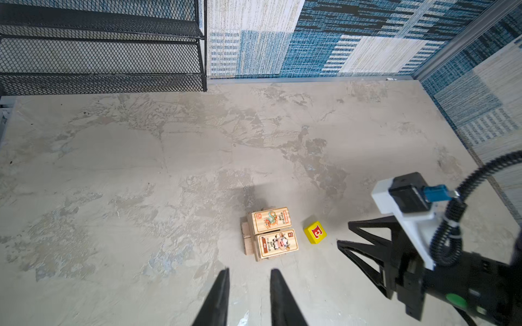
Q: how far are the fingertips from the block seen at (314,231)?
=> The separation between the fingertips and the block seen at (314,231) measures 28.5 cm.
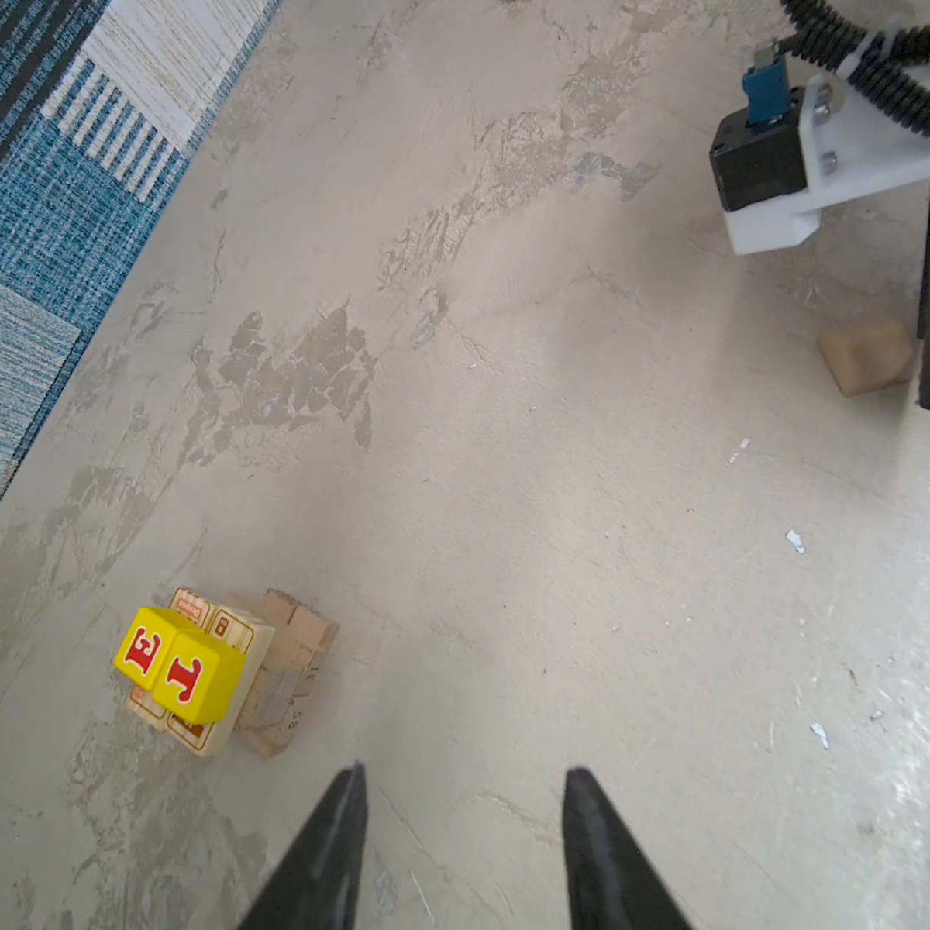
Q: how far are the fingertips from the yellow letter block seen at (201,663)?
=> The separation between the fingertips and the yellow letter block seen at (201,663) measures 19.4 cm.
